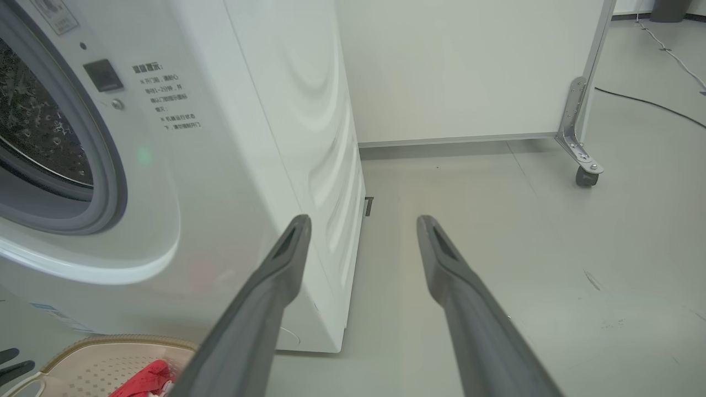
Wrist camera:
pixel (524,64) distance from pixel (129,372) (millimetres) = 1008
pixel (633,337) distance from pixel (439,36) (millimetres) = 685
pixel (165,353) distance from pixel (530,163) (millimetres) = 935
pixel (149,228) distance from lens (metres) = 0.29
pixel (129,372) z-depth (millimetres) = 417
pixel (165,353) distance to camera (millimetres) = 382
